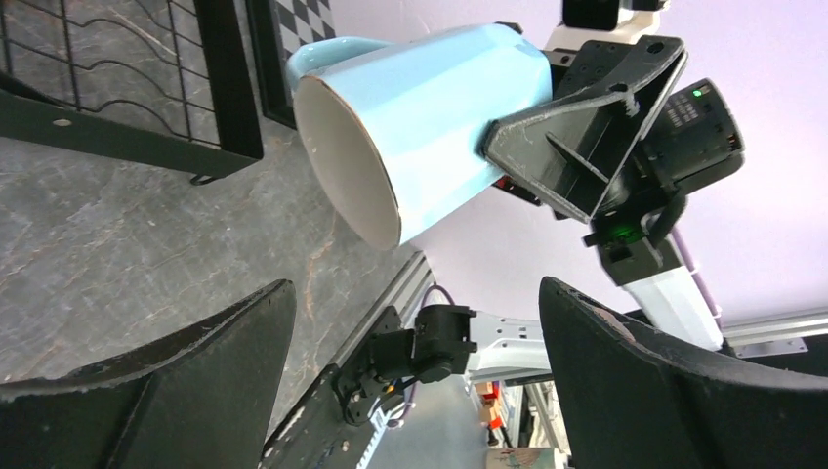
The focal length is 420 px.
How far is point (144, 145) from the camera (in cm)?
30.2
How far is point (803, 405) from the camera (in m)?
0.046
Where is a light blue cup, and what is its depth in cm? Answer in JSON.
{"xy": [397, 103], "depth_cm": 15.8}
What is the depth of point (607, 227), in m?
0.336
